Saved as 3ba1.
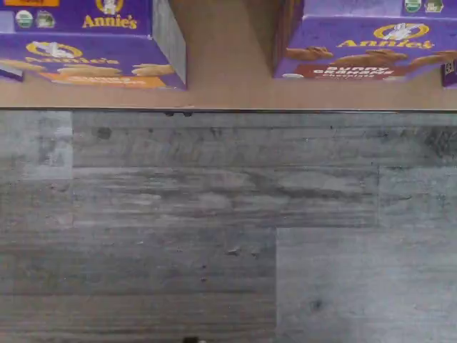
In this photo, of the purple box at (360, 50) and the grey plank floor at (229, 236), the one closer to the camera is the purple box.
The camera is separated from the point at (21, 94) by 45.4 cm.
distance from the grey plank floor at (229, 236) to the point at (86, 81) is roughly 24.3 cm
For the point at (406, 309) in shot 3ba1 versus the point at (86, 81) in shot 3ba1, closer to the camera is the point at (86, 81) in shot 3ba1.
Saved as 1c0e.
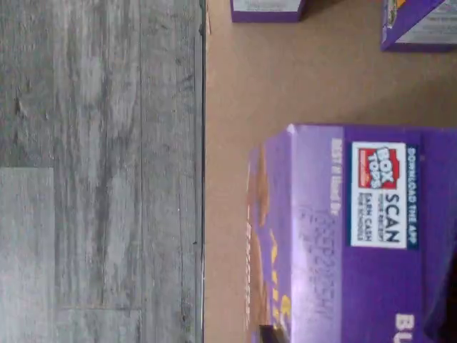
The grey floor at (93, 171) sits 37.9 cm from the camera.
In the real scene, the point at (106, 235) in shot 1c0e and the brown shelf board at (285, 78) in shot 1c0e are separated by 20.6 cm, point to point.
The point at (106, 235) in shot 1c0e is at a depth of 38.0 cm.
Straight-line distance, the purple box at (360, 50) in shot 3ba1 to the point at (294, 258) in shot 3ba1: 28.5 cm.
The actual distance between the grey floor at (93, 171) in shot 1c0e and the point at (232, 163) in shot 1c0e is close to 14.1 cm.
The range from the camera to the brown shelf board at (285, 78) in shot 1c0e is 30.5 cm.
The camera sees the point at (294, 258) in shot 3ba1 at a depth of 53.3 cm.
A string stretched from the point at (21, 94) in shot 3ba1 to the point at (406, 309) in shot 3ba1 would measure 50.9 cm.
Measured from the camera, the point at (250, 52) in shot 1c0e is 30.5 cm away.
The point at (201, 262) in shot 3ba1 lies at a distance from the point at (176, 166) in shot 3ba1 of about 12.3 cm.
